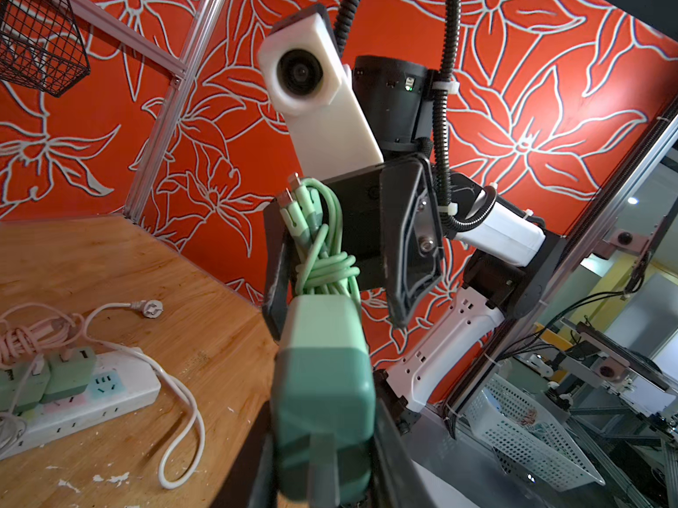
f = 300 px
What's the as-the-crow-flies distance from the point at (452, 476) to the point at (113, 465) (millimeters)? Digits only.
614
how far the point at (401, 430) from the point at (251, 354)
[millimeters] Digits only.
311
distance the point at (630, 211) and the point at (591, 107)
[millimeters] Digits only.
228
What's the distance to the point at (591, 107) from the camera position (millimeters)? Digits only.
662
Tell me the distance from the viewpoint to the point at (251, 354). [millimeters] Digits only.
595
How much more distant from the viewpoint is the point at (630, 211) than the point at (113, 465) (millimeters)? Digits only.
360
Along the viewing direction, how far away is the point at (459, 209) (millimeters)? Digits only.
285
